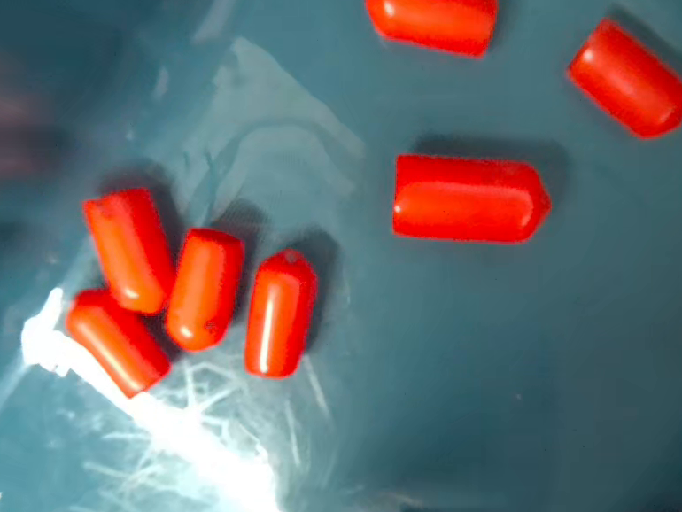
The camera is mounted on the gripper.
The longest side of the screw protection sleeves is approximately 2.4 cm.
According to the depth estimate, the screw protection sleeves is 9.1 cm from the camera.
